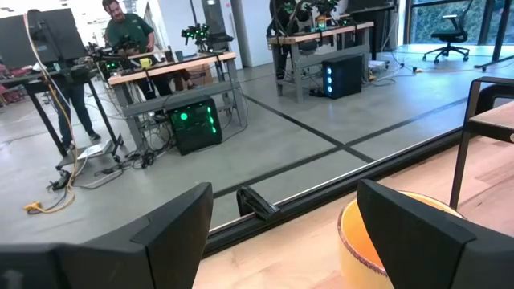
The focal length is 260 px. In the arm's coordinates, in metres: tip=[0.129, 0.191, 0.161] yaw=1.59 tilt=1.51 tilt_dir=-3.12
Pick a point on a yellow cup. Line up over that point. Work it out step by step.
Yellow cup: pixel (363, 271)
Going straight down, the gripper lands: below the image
Offset right in the image: about 0.047 m
Offset up in the image: about 0.027 m
Image right, in the arm's axes = (cos(yaw), sin(yaw)) = (cos(1.59), sin(1.59)) = (-0.019, 1.000)
Image up, in the arm's axes = (-sin(yaw), cos(yaw)) = (-1.000, -0.019)
Move = offset right * image right + offset up * image up = 0.047 * (-0.019, 1.000) + 0.027 * (-1.000, -0.019) = (-0.028, 0.046) m
Goal = tip + move = (0.129, 0.191) + (-0.028, 0.046) = (0.101, 0.237) m
Distance to move = sqrt((-0.028)^2 + 0.046^2) = 0.054 m
Lined up before moving (within 0.02 m)? 0.054 >= 0.02, so no
